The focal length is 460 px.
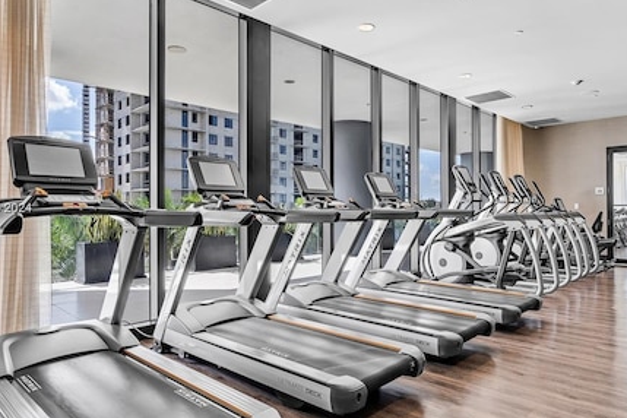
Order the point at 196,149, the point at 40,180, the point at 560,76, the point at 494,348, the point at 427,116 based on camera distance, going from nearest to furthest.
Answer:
the point at 40,180 → the point at 494,348 → the point at 196,149 → the point at 560,76 → the point at 427,116

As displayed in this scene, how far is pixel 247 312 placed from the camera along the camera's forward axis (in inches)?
144

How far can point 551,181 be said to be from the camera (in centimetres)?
1029

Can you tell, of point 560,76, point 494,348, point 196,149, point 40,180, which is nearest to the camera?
point 40,180

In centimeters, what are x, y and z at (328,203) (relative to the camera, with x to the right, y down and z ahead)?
(13, -5, 412)

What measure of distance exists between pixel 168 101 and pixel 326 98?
6.64 ft

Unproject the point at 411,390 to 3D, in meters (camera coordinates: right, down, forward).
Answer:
(0.59, 1.09, 2.78)

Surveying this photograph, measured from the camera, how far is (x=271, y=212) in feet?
11.0

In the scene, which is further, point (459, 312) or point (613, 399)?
point (459, 312)

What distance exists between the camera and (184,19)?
453cm

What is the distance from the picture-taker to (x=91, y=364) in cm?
257

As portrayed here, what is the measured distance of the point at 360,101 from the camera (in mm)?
7396

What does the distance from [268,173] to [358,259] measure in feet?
4.25

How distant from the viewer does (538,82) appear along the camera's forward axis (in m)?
6.83

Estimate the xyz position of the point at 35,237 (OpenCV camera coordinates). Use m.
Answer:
(-1.82, 0.19, 3.03)

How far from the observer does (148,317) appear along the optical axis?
4087mm

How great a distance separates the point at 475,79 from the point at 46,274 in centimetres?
594

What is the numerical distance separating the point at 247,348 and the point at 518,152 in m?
8.73

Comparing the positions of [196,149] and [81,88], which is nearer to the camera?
[81,88]

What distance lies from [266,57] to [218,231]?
6.92ft

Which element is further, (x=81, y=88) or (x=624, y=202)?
(x=624, y=202)

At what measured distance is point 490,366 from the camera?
3.22 metres

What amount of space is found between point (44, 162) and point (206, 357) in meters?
1.51
